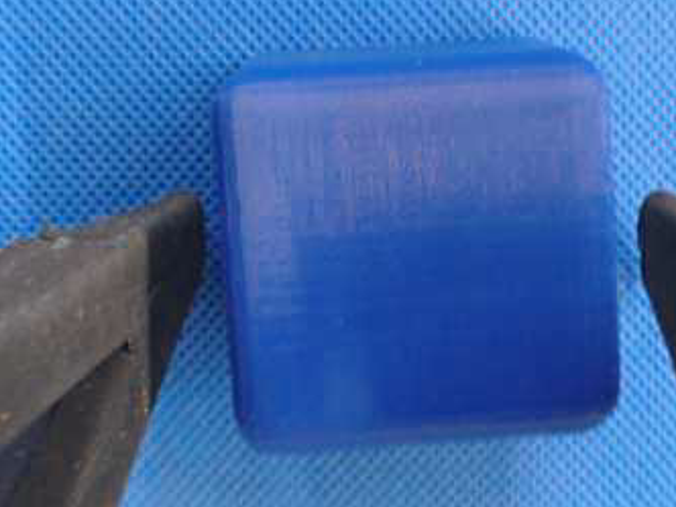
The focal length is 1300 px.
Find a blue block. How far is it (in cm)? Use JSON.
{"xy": [420, 245], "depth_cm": 13.7}
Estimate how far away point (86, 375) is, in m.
0.14
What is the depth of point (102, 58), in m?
0.17
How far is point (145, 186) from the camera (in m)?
0.17
